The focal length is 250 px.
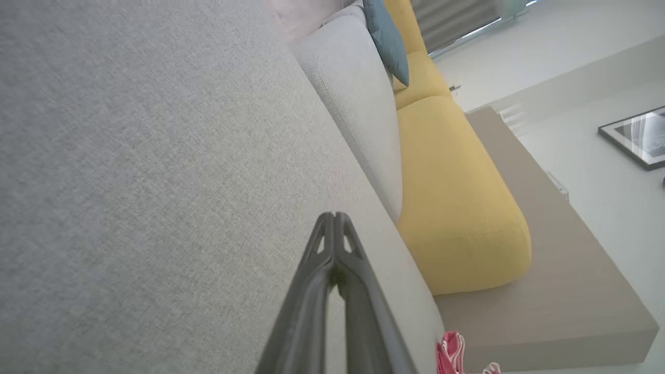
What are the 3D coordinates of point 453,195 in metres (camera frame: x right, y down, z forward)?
(0.406, -0.010, 0.846)

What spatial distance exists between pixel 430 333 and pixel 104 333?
544 mm

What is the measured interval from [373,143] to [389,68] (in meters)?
1.188

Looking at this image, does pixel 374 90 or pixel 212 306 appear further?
pixel 374 90

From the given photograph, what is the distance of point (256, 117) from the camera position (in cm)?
23.3

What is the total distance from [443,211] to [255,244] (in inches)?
29.53

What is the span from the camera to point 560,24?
2066 mm

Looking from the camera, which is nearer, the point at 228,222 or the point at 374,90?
the point at 228,222

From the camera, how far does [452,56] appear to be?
2.747m

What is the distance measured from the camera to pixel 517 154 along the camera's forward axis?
1.256 metres

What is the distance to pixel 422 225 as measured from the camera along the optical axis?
2.682 ft

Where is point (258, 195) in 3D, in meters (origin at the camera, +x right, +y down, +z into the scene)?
(-0.060, -0.002, 0.205)

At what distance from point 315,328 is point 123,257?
11.5 cm

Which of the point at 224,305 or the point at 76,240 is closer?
the point at 76,240

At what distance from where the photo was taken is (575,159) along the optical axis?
137.7cm

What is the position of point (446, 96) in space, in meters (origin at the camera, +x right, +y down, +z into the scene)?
(0.704, -0.629, 1.552)

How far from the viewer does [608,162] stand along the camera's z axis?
1.256m

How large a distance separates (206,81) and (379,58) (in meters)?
1.321

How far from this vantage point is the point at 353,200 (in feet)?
1.209

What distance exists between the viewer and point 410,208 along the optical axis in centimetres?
89.7

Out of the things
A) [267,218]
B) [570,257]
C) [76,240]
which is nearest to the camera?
[76,240]

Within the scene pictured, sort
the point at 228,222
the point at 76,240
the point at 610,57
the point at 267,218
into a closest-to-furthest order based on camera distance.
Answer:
the point at 76,240 < the point at 228,222 < the point at 267,218 < the point at 610,57

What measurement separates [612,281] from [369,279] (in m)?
1.056
